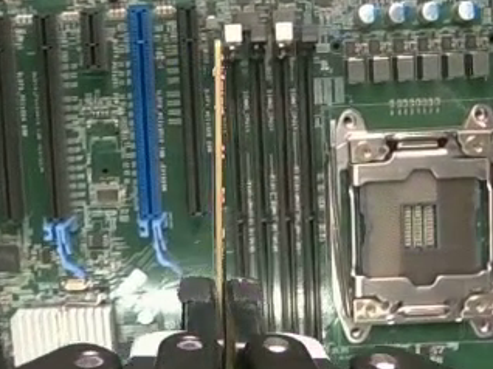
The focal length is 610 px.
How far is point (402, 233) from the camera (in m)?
0.26
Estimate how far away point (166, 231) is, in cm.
26.9
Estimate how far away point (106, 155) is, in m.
0.27
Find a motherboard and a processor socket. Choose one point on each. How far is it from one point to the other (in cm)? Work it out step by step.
Motherboard: at (258, 89), depth: about 26.1 cm
Processor socket: at (416, 197), depth: about 26.1 cm
Gap across the image: about 8.3 cm
Depth gap = 26.1 - 26.1 = 0.0 cm
Total distance = sqrt(gap across the image^2 + depth gap^2) = sqrt(8.3^2 + 0.0^2) = 8.3 cm
